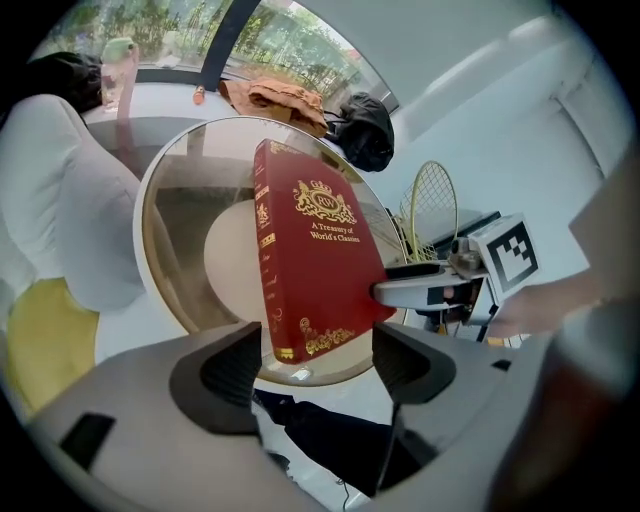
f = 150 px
(1) Range to point (383,181), in centimeters?
Solution: 98.8 cm
(2) Now find how far point (271,229) is from point (319,263). [centimeters]
Solution: 5.6 cm
(3) Locate the book and estimate the distance from the camera (centimeters). If something is missing from the image, reply "skip".
Solution: (315,261), 14.6 cm
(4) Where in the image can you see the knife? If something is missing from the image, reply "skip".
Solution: skip
